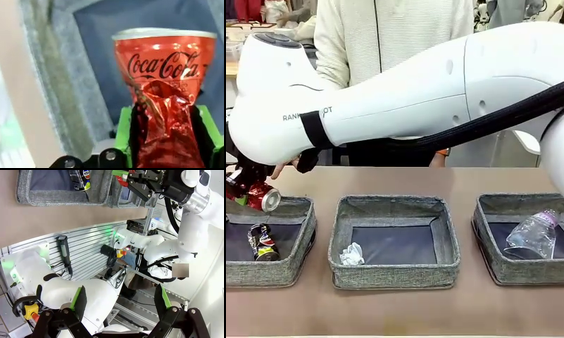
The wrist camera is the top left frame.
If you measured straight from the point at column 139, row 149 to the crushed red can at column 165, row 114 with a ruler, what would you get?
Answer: 2.2 centimeters
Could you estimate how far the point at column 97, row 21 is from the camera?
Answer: 32.0 centimeters
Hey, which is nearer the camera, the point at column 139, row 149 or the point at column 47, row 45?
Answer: The point at column 139, row 149
